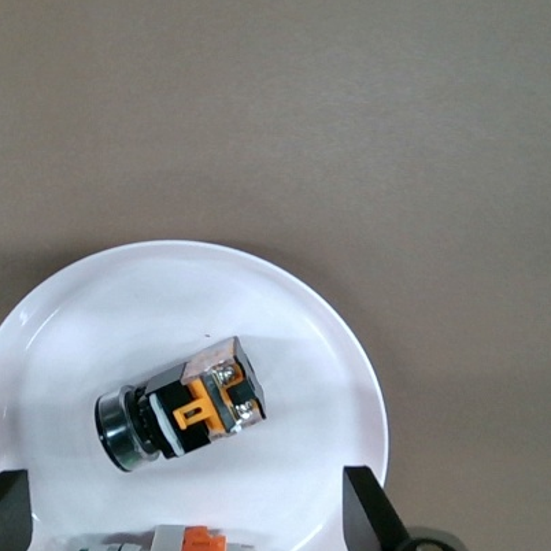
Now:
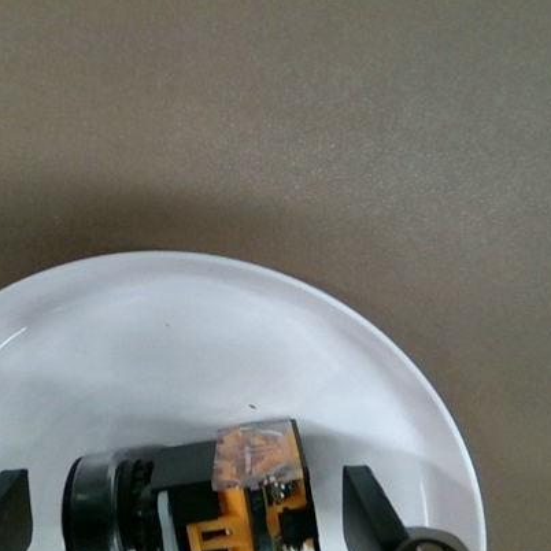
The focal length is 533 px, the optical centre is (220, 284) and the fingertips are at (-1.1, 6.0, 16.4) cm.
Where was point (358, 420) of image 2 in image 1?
[278, 326]
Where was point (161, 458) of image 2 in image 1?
[150, 381]
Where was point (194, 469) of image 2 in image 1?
[170, 377]
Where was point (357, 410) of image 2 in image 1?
[276, 320]
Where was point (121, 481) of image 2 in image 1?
[129, 401]
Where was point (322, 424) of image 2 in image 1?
[256, 335]
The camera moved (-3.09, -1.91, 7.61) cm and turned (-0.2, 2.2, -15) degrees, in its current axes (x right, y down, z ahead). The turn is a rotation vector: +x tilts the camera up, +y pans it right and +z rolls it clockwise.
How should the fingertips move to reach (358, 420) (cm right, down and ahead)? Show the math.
Same point in image 1: (278, 326)
Lens distortion: small
With the camera's turn undone = (278, 326) rotated by (0.2, -2.2, 15) degrees = (245, 335)
Shift in x = 245 - 358 = -113 px
Pixels from centre = 245 - 220 = 25 px
Depth = (focal length * move right - pixels from centre * move ahead) / shift = (533 * (-3.09) - 25 * 7.61) / (-113) = (-1646.97 - 190.25) / (-113) = -1837.22 / (-113) = 16.3 cm
Right of the camera = (x - centre x) * depth / focal length = (358 - 220) * 16.3 / 533 = 4.2 cm
Down from the camera = (y - centre y) * depth / focal length = (420 - 284) * 16.3 / 533 = 4.2 cm
Offset = (right, down, depth) - fingertips = (4.2, 4.2, 16.3) - (-1.1, 6.0, 16.4) = (5.3, -1.8, -0.1) cm
If I closed now, would that point be between the fingertips? no
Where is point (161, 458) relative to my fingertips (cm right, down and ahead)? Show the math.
Same point in image 1: (150, 381)
Lens distortion: small
With the camera's turn undone = (150, 381) rotated by (0.2, -2.2, 15) degrees = (107, 356)
Shift in y = 356 - 458 = -102 px
Pixels from centre = 356 - 284 = 72 px
Depth = (focal length * move down - pixels from centre * move ahead) / shift = (533 * (-1.91) - 72 * 7.61) / (-102) = (-1018.03 - 547.92) / (-102) = -1565.95 / (-102) = 15.4 cm
Right of the camera = (x - centre x) * depth / focal length = (161 - 220) * 15.4 / 533 = -1.7 cm
Down from the camera = (y - centre y) * depth / focal length = (458 - 284) * 15.4 / 533 = 5.0 cm
Offset = (right, down, depth) - fingertips = (-1.7, 5.0, 15.4) - (-1.1, 6.0, 16.4) = (-0.6, -1.0, -1.0) cm
If I closed now, would that point be between the fingertips? maybe
